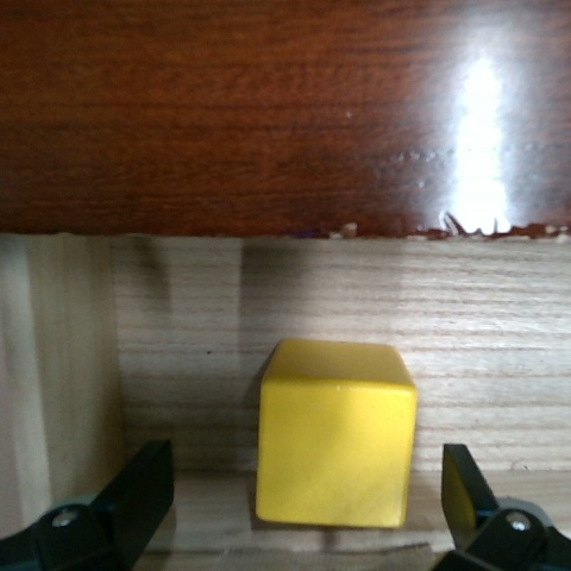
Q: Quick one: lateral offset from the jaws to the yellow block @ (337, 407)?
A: right by 9 millimetres
